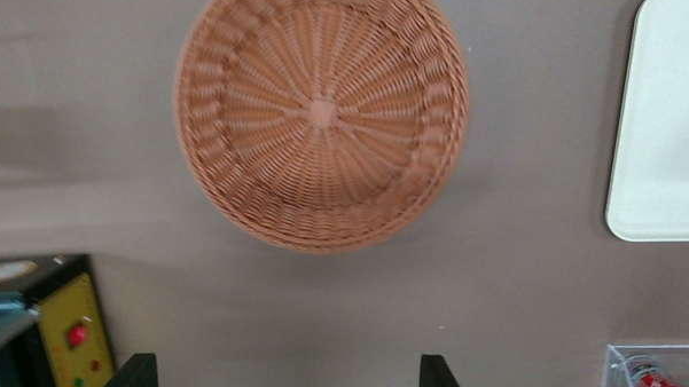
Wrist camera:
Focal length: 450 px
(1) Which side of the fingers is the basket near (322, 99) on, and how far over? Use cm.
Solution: 1.1 centimeters right
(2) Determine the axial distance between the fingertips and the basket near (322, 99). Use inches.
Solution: ~13.5 inches
